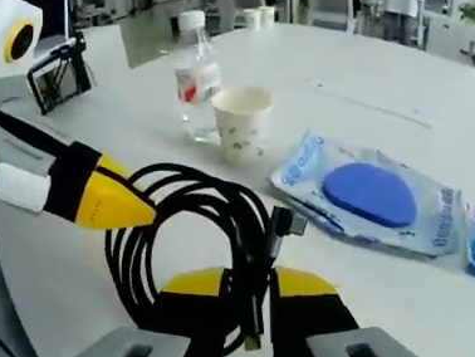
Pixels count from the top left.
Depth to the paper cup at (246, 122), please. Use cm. Around 27.6 centimetres
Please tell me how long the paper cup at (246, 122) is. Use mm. Around 93 millimetres
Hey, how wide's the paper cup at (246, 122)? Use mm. Around 57 millimetres
